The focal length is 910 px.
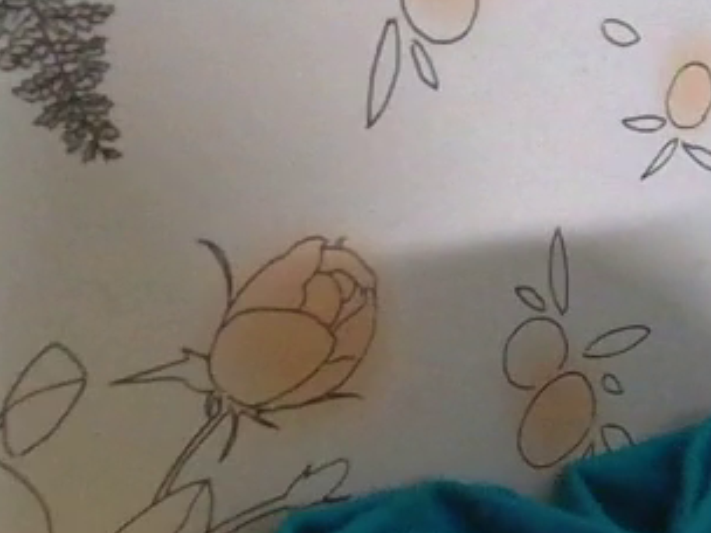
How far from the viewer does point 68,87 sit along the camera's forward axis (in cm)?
7.3

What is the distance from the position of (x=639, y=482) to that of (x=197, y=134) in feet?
0.238

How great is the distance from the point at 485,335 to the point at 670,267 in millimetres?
30

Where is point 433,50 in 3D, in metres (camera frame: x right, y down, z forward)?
(0.008, -0.021, 0.091)

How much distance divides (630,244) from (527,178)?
1.9cm

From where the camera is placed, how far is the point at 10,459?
0.249ft

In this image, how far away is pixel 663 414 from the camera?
0.121 meters

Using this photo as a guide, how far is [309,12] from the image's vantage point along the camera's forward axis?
8.4 cm

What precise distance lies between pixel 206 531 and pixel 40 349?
25 mm

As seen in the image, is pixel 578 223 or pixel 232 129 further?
pixel 578 223

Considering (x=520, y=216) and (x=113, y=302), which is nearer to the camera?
(x=113, y=302)

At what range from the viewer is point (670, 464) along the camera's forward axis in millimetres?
118

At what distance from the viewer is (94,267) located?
7.7 centimetres

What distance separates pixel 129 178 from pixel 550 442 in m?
0.061

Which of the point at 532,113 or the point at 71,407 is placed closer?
the point at 71,407

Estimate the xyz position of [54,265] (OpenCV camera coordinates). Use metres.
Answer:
(-0.025, 0.000, 0.075)

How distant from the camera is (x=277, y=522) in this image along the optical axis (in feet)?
0.300

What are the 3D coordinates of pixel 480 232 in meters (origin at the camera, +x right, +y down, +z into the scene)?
(0.013, -0.004, 0.099)

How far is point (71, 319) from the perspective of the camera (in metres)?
0.077

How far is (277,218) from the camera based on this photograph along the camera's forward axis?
8.5 cm
